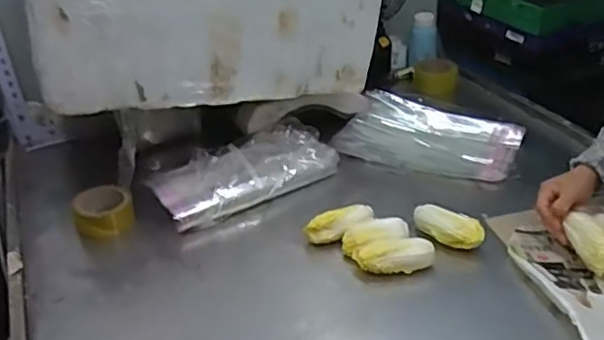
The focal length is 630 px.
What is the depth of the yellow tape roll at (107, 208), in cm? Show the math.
Edge pixels: (72, 211), (134, 211)
Real size ≈ 10.8 cm
Apparent size = 134 - 72 = 62 px
Depth = focal length · real size / apparent size = 630 · 10.8 / 62 = 109.7 cm
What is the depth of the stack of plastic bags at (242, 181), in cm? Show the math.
Edge pixels: (163, 205), (324, 143)
Real size ≈ 32.2 cm
Apparent size = √((324 - 163)² + (205 - 143)²) = 173 px
Depth = focal length · real size / apparent size = 630 · 32.2 / 173 = 117.3 cm
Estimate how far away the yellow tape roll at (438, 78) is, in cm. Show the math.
Edge pixels: (413, 78), (458, 78)
Real size ≈ 11.1 cm
Apparent size = 458 - 413 = 45 px
Depth = focal length · real size / apparent size = 630 · 11.1 / 45 = 155.4 cm
